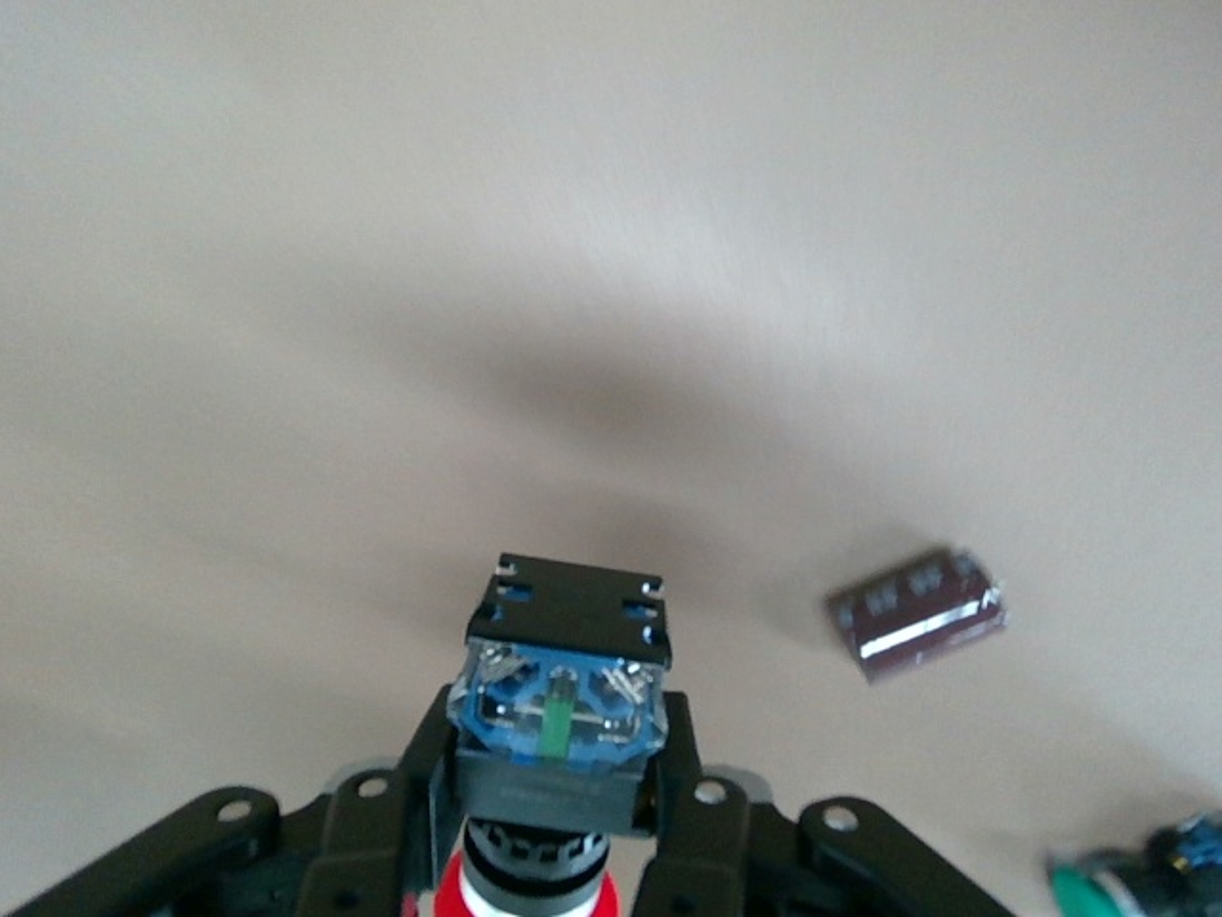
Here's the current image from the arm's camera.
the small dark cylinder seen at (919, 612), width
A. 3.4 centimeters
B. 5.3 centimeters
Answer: A.
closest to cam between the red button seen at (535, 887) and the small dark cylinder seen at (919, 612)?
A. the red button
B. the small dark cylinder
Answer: A.
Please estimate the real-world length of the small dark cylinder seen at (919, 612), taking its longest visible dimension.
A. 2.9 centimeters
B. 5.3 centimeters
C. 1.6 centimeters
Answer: B.
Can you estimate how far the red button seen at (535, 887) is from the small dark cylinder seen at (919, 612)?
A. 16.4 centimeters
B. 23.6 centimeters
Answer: A.
